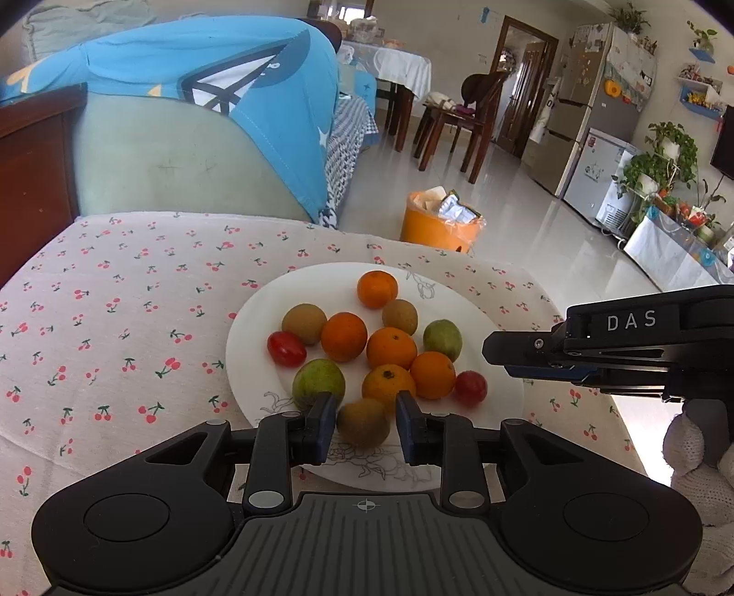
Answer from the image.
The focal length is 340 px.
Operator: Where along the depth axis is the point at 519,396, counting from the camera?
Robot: Approximately 21.4 centimeters.
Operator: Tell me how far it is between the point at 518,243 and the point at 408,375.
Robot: Approximately 148.0 centimeters.
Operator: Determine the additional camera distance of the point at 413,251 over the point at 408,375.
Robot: Approximately 17.6 centimeters.
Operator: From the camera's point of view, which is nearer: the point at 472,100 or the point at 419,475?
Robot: The point at 419,475.
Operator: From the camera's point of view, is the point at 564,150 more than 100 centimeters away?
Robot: Yes.
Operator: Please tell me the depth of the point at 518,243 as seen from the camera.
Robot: Approximately 145.7 centimeters.
